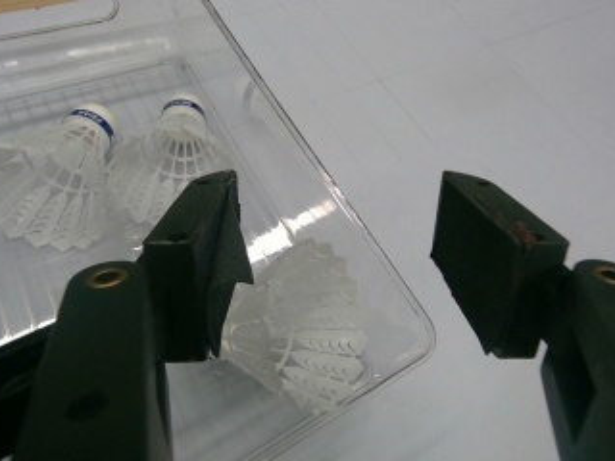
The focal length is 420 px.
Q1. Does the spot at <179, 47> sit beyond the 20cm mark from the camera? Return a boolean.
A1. True

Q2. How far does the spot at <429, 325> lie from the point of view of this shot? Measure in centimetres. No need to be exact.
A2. 23cm from the camera.

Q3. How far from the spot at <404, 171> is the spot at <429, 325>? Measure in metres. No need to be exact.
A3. Approximately 0.10m.

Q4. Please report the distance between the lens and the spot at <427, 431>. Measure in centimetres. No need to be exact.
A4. Maybe 20cm.

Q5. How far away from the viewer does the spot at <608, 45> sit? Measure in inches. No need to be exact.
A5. 15in from the camera.

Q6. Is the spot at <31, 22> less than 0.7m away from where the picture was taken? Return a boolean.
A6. True

